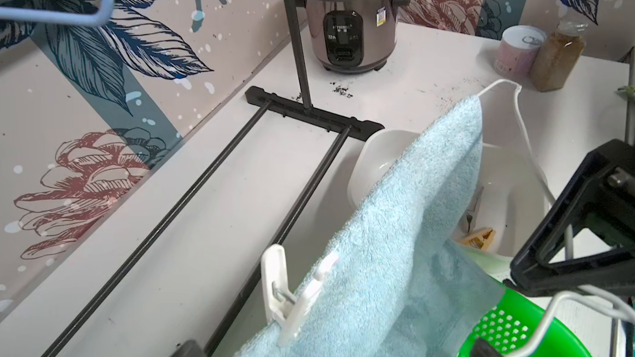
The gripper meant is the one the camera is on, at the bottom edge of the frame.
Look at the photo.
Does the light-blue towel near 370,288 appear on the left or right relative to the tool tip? Right
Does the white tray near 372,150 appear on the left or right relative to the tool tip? Right
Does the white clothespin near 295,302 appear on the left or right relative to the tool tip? Left
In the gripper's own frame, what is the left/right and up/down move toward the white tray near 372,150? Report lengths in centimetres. Right: 6.2 cm, down: 9.1 cm
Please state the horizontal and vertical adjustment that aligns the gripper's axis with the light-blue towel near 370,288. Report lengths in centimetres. Right: 2.5 cm, down: 6.5 cm
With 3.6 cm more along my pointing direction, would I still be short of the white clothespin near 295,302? Yes
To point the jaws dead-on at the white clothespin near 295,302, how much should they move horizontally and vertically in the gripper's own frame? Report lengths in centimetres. Left: 2.0 cm, down: 4.3 cm
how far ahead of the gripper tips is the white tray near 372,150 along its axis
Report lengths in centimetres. 38.1 cm
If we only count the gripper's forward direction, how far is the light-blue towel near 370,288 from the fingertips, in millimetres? 87 mm
